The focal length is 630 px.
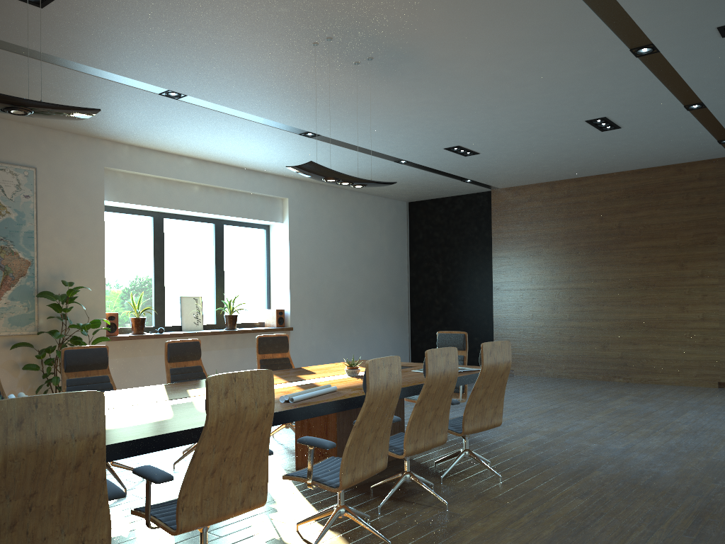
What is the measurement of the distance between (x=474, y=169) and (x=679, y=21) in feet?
18.4

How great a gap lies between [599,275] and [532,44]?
663cm

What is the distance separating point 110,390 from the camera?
5.31 metres

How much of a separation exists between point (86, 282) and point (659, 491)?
7051mm

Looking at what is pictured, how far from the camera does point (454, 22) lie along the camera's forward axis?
201 inches

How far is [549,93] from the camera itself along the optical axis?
6880mm

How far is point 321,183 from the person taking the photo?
461 inches

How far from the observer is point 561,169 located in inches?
426

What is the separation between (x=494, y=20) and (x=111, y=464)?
15.6 feet

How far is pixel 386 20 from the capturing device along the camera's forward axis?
5.05m

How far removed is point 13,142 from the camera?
298 inches

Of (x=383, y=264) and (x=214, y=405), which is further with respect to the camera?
(x=383, y=264)

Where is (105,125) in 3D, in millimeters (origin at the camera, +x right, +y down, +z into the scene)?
(-3198, -2186, 7793)

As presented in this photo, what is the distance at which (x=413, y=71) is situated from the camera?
615 cm

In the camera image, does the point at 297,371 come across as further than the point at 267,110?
No

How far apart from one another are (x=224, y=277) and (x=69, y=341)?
313cm

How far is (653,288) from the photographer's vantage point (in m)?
10.7

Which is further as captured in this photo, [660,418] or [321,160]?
[321,160]

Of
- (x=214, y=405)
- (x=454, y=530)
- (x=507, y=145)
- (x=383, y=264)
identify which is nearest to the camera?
(x=214, y=405)

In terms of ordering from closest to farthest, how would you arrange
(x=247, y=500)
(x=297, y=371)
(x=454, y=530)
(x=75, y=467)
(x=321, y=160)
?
1. (x=75, y=467)
2. (x=247, y=500)
3. (x=454, y=530)
4. (x=297, y=371)
5. (x=321, y=160)

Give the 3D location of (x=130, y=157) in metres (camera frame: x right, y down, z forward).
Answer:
(-3.24, -2.01, 8.78)

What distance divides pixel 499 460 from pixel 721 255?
263 inches

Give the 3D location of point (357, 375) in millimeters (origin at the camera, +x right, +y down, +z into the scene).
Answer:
(-48, 673, 5648)
